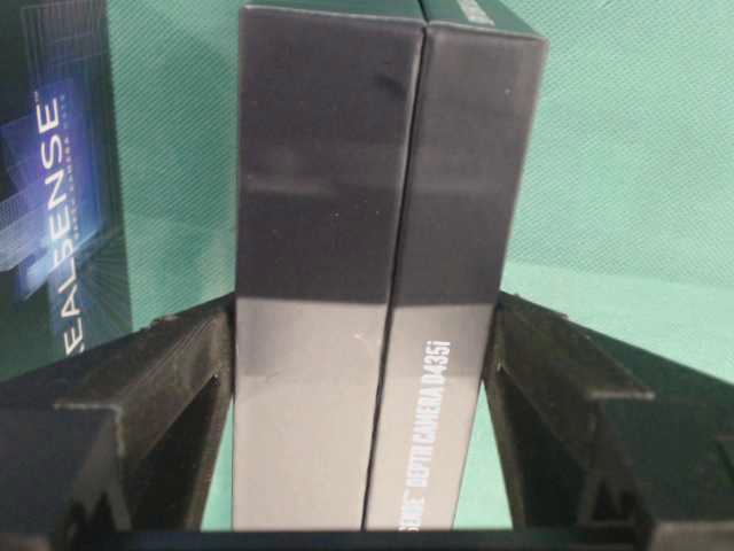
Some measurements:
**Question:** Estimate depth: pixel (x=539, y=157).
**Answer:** approx. 23.5 cm

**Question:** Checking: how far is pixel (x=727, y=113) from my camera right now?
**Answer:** approx. 22.5 cm

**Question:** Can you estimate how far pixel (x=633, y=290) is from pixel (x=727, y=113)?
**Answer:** approx. 6.2 cm

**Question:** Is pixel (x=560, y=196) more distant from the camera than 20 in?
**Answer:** no

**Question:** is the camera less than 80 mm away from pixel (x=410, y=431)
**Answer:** no

